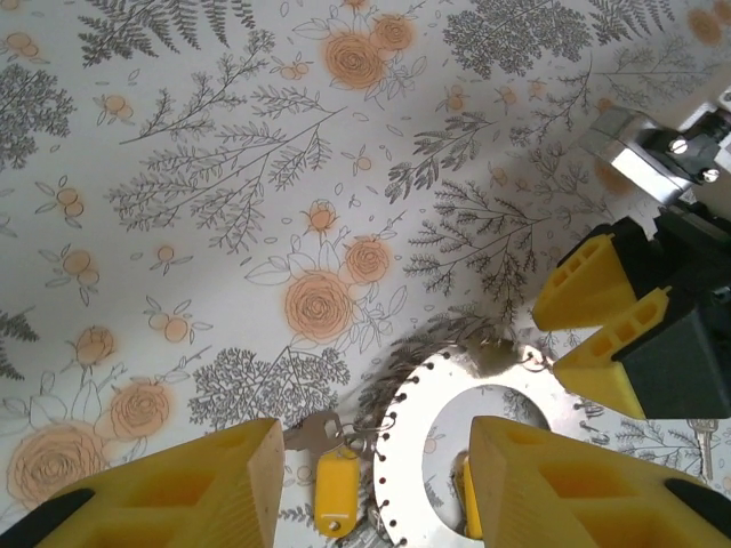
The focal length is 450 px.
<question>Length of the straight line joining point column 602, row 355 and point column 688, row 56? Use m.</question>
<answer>0.374 m</answer>
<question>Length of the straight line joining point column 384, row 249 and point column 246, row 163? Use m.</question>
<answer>0.099 m</answer>
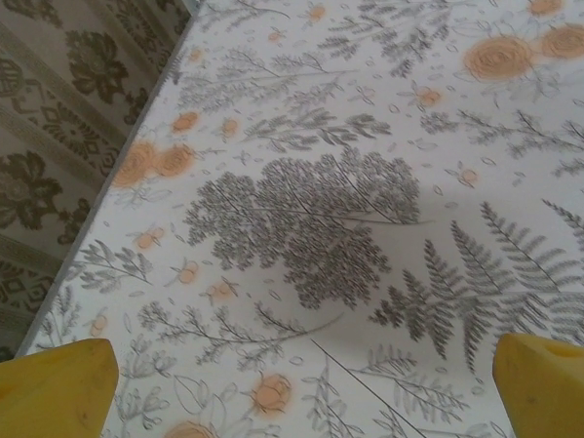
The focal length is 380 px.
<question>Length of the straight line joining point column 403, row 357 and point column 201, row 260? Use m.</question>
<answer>0.136 m</answer>
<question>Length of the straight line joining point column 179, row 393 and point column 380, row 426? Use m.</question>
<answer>0.111 m</answer>
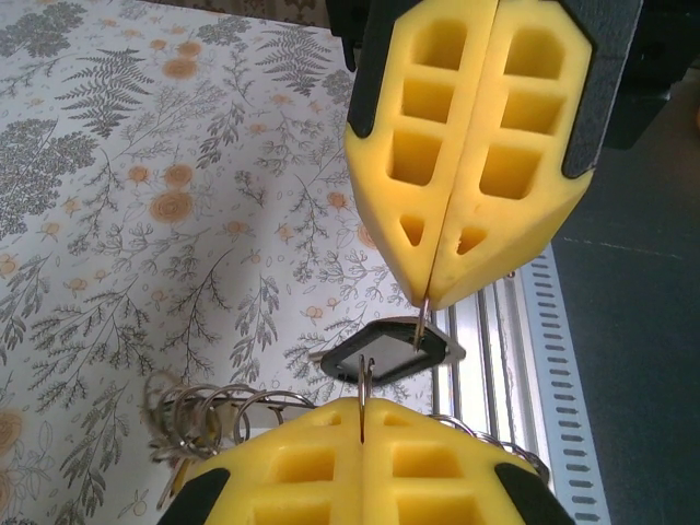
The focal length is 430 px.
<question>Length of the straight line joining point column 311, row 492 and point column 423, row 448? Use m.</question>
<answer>0.022 m</answer>
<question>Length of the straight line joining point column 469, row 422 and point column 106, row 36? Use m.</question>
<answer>0.617 m</answer>
